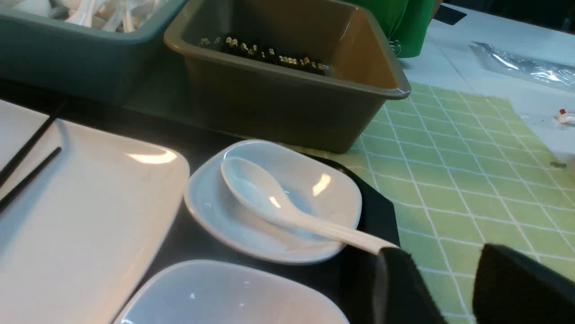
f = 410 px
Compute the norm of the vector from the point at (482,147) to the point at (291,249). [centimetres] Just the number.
33.8
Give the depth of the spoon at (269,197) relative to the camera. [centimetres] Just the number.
31.6
